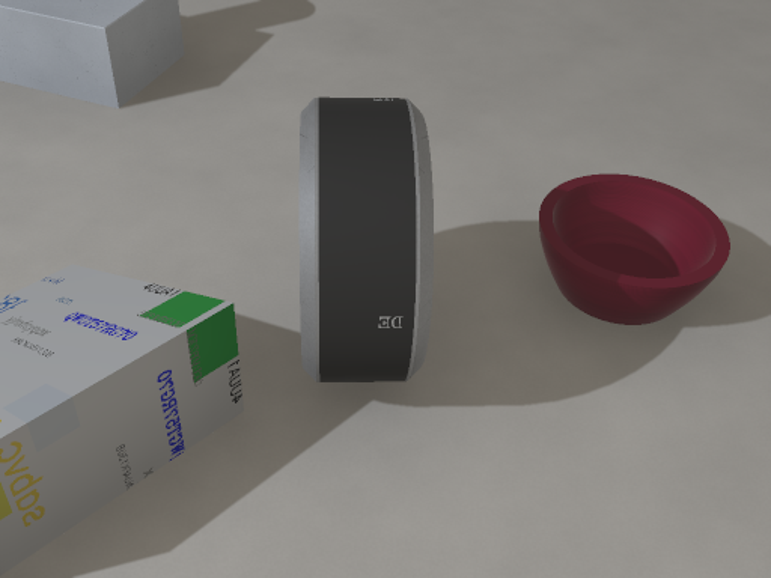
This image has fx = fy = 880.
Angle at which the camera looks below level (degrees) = 41
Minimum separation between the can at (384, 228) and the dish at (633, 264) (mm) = 46
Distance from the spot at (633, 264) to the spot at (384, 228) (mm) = 138
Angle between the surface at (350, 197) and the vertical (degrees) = 52
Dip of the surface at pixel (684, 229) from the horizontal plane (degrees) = 71
